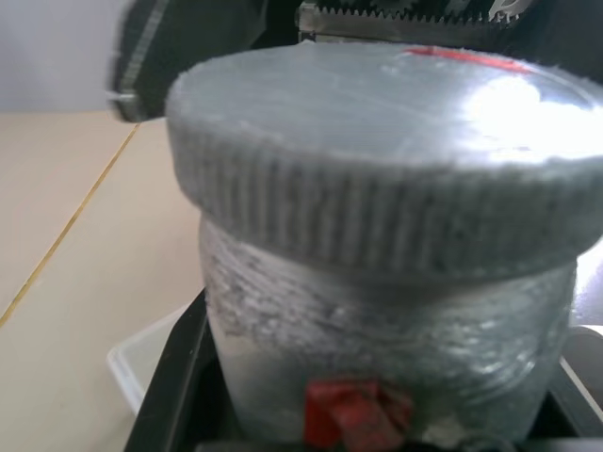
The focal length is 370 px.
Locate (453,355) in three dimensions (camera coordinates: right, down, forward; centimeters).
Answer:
(2.2, 1.9, 5.4)

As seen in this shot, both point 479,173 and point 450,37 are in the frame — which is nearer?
point 479,173

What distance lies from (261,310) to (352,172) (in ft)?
0.090

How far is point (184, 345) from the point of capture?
0.217 ft

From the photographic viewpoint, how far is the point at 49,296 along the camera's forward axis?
292mm

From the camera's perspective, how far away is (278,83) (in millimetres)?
61

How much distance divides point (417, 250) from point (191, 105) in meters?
0.038

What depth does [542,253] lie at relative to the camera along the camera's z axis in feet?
0.159

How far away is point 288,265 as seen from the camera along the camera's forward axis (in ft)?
0.178

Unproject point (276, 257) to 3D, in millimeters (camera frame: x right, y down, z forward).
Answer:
(-4, 4, 55)

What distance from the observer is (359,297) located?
0.171 feet

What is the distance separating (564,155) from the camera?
0.044 metres

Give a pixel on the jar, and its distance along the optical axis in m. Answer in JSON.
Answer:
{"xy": [386, 348], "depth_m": 0.054}

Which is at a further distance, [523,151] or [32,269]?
[32,269]

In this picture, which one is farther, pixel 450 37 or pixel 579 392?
pixel 450 37

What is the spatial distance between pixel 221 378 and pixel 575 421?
58 mm

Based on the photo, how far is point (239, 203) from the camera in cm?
5.2

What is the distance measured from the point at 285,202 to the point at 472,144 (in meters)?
0.025
